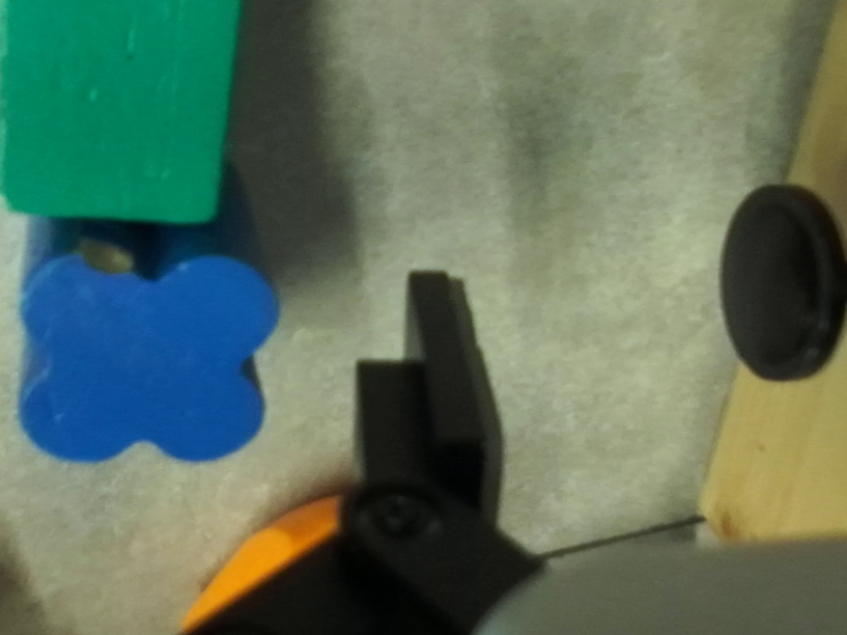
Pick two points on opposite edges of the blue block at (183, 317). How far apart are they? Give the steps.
Physical size ≈ 3.6 cm
Opposite edges: (23, 319), (277, 317)
Apparent size = sqrt((277 - 23)^2 + (319 - 317)^2) = 254 px
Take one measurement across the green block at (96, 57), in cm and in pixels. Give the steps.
Physical size ≈ 3.1 cm
Opposite edges: (0, 47), (232, 72)
Apparent size = sqrt((232 - 0)^2 + (72 - 47)^2) = 233 px
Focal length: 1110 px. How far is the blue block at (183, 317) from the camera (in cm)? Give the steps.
Distance from the camera = focal length * physical size / apparent size = 1110 * 3.6 / 254 = 15.7 cm
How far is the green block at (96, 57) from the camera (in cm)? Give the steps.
Distance from the camera = focal length * physical size / apparent size = 1110 * 3.1 / 233 = 14.8 cm
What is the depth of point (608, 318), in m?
0.223
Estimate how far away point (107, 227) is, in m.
0.163
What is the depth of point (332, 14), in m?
0.184
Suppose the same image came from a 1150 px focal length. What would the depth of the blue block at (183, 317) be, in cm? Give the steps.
Distance from the camera = focal length * physical size / apparent size = 1150 * 3.6 / 254 = 16.3 cm
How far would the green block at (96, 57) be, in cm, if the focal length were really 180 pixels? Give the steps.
Distance from the camera = focal length * physical size / apparent size = 180 * 3.1 / 233 = 2.4 cm
